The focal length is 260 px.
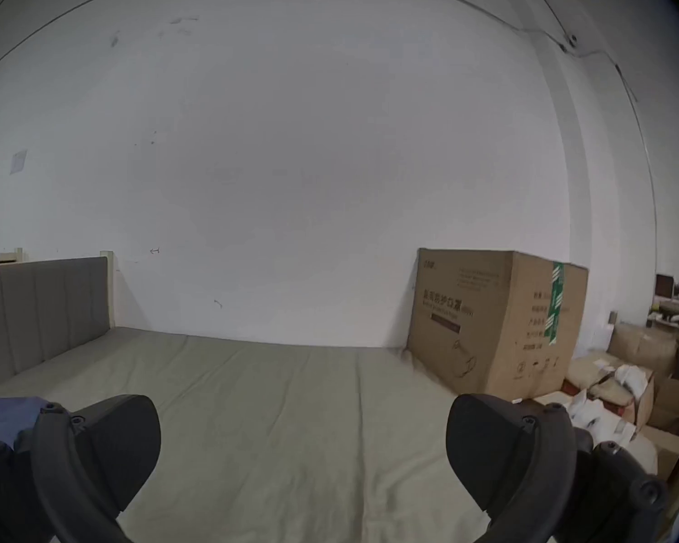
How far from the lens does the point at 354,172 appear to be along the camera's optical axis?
1.128 m

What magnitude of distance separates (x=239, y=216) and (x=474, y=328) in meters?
1.015

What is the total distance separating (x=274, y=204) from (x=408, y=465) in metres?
1.043

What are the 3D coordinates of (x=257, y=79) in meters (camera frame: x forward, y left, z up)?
(0.999, 0.366, 0.951)

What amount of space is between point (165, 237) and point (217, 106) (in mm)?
681

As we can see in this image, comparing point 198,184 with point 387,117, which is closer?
point 198,184

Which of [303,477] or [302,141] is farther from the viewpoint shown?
[302,141]

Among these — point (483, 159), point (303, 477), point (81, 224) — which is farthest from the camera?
point (483, 159)

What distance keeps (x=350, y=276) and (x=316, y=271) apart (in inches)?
6.16

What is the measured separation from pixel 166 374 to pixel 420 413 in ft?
2.589

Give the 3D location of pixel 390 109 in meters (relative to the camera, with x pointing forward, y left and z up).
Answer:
(1.132, -0.282, 0.807)

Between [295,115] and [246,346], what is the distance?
1072mm

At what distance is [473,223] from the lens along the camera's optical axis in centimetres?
126.2

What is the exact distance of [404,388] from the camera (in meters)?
0.808

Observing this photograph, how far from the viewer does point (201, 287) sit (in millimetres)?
1037

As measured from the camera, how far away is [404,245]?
3.948 feet

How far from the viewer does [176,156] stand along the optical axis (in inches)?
37.86

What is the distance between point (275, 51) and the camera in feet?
3.279

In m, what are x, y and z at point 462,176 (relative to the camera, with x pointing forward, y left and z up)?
(1.229, -0.664, 0.496)

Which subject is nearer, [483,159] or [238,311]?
[238,311]

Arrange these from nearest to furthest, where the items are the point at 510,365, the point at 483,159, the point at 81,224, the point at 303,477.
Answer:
the point at 303,477
the point at 510,365
the point at 81,224
the point at 483,159

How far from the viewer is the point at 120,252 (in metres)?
0.936

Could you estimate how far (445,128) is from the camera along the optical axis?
1.190 meters
